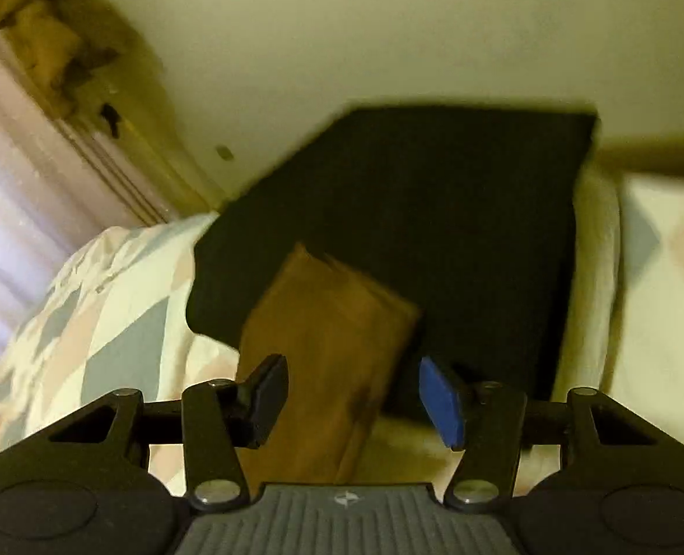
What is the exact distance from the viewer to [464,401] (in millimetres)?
93

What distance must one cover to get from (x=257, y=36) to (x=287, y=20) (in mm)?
163

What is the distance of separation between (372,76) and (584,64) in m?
0.697

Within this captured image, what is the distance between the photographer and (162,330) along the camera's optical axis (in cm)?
45.5

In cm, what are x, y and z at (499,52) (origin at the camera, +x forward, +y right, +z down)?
(106.7, 45.3, -65.0)

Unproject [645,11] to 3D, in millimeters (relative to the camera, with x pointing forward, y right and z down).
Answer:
(738, 772, -672)

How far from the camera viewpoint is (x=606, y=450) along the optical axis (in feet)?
0.199

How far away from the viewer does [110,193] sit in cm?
168.3

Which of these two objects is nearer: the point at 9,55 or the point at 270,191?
the point at 270,191

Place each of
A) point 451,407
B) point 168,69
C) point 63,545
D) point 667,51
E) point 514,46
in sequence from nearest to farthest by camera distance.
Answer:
point 63,545 → point 451,407 → point 667,51 → point 514,46 → point 168,69

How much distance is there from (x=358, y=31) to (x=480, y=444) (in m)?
1.401

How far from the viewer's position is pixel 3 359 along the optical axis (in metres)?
0.952

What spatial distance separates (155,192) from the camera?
1841 mm

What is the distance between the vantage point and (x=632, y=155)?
104.7cm

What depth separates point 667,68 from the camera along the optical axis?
0.820 metres

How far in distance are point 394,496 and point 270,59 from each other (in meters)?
1.646

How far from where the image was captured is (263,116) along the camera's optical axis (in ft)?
5.649

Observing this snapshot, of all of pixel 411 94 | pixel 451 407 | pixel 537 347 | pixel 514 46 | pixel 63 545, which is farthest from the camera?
pixel 411 94

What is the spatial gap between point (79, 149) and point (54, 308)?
3.184 ft

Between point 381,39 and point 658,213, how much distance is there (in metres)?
1.212

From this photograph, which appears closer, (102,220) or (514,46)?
(514,46)

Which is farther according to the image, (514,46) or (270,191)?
(514,46)

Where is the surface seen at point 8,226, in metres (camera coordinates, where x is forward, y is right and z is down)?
(1.342, -1.337, -0.194)
